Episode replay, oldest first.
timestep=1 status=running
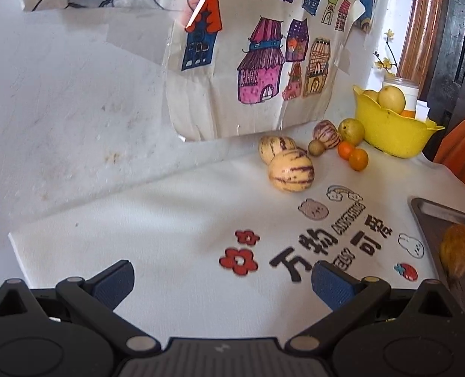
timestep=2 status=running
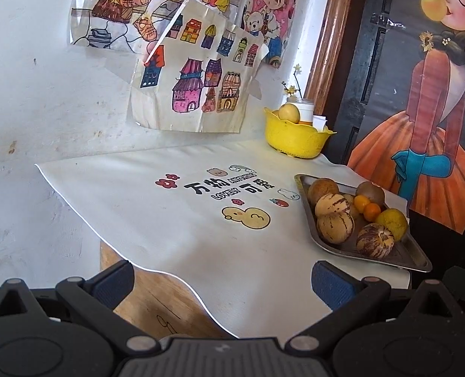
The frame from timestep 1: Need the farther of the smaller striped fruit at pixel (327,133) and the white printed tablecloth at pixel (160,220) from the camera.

The smaller striped fruit.

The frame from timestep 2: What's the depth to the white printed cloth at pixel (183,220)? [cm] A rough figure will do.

About 31 cm.

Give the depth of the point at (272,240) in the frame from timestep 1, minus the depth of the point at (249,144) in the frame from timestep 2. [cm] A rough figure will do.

-51 cm.

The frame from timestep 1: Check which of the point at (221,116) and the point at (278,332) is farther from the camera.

The point at (221,116).

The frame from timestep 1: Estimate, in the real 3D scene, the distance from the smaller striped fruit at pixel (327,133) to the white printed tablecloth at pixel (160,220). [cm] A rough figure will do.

About 32 cm.

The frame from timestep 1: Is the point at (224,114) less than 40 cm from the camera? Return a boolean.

True

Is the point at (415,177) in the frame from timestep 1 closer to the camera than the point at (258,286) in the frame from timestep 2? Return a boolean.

False

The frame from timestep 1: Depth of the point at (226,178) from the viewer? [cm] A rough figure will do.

About 32 cm.

